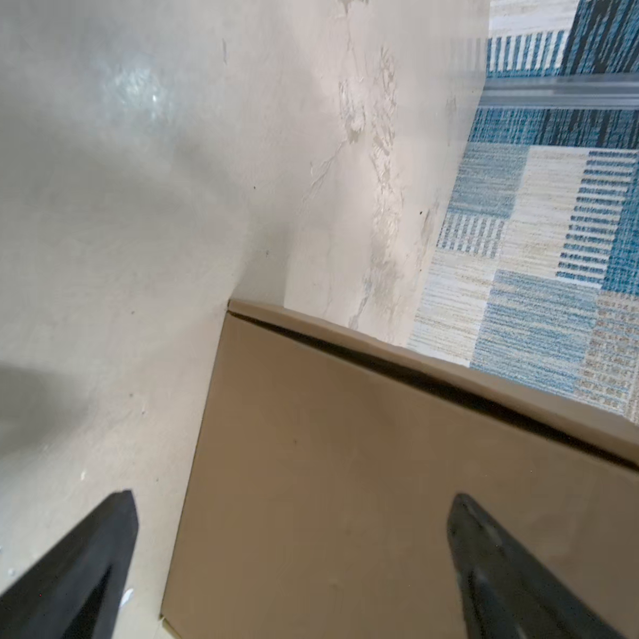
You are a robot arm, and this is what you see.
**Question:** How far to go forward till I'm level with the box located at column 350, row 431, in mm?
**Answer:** About 35 millimeters.

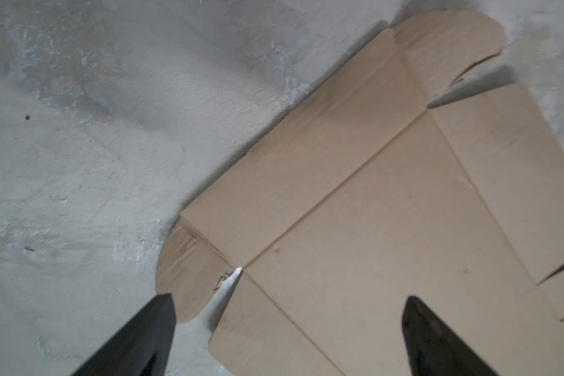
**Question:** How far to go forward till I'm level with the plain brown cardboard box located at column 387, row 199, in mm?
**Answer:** About 74 millimeters.

